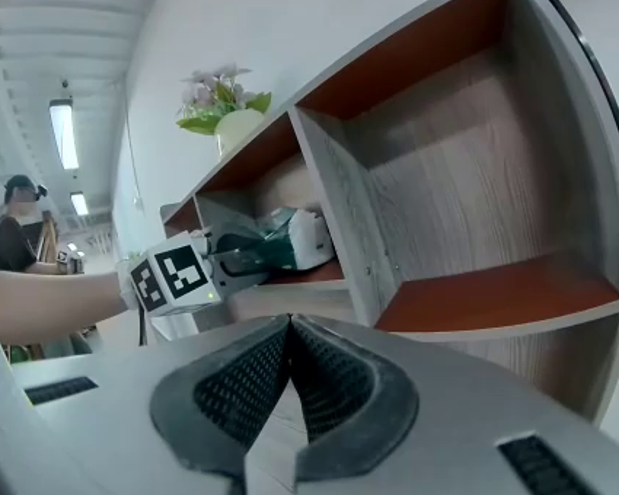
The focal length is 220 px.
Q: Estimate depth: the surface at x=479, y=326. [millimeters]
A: Roughly 182 mm.
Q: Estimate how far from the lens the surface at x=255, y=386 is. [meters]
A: Roughly 0.080 m.
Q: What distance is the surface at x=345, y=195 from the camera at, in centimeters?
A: Roughly 26.6 cm.
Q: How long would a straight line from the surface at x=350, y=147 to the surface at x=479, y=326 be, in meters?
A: Roughly 0.275 m.
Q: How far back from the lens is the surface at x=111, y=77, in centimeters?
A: Roughly 117.1 cm.
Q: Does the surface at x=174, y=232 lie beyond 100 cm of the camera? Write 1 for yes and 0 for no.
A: 0
